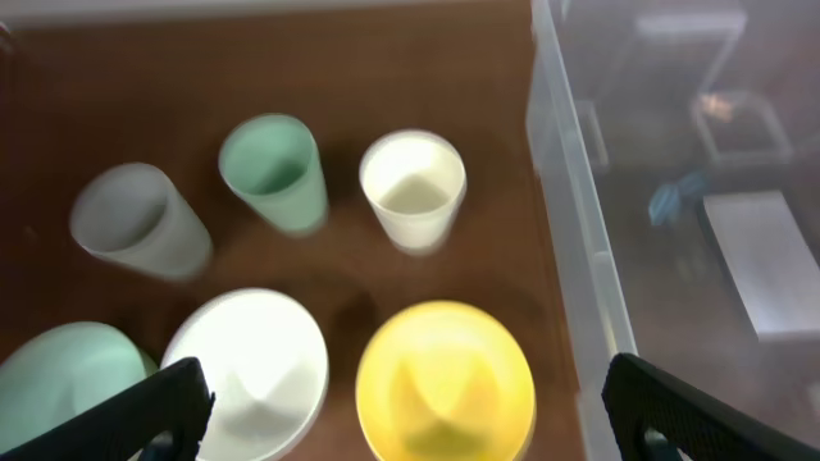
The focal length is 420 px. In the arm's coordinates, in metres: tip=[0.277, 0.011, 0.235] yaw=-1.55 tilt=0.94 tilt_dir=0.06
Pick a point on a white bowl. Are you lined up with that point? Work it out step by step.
White bowl: at (251, 333)
Where the gripper would land, going straight down: (428, 426)
Offset right in the image ≈ -0.140 m
Offset up in the image ≈ 0.066 m
Image right, in the arm's axes = (cos(yaw), sin(yaw)) = (cos(-1.55), sin(-1.55)) = (0.021, -1.000)
Image up, in the arm's axes = (-sin(yaw), cos(yaw)) = (1.000, 0.021)
Move = offset right × image right + offset up × image up = -0.140 × (0.021, -1.000) + 0.066 × (1.000, 0.021) = (0.063, 0.141) m
Goal = tip + move = (0.277, 0.011) + (0.063, 0.141) = (0.340, 0.152) m
Length of the move = √(0.063² + 0.141²) = 0.154 m
Lined up (within 0.02 m)? 0.154 ≥ 0.02, so no
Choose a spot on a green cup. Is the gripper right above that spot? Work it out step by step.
Green cup: at (269, 154)
Where the gripper would land, going straight down: (428, 426)
Offset right in the image ≈ -0.137 m
Offset up in the image ≈ 0.216 m
Image right, in the arm's axes = (cos(yaw), sin(yaw)) = (cos(-1.55), sin(-1.55)) = (0.021, -1.000)
Image up, in the arm's axes = (-sin(yaw), cos(yaw)) = (1.000, 0.021)
Move = offset right × image right + offset up × image up = -0.137 × (0.021, -1.000) + 0.216 × (1.000, 0.021) = (0.213, 0.142) m
Goal = tip + move = (0.277, 0.011) + (0.213, 0.142) = (0.490, 0.153) m
Length of the move = √(0.213² + 0.142²) = 0.256 m
Lined up (within 0.02 m)? 0.256 ≥ 0.02, so no
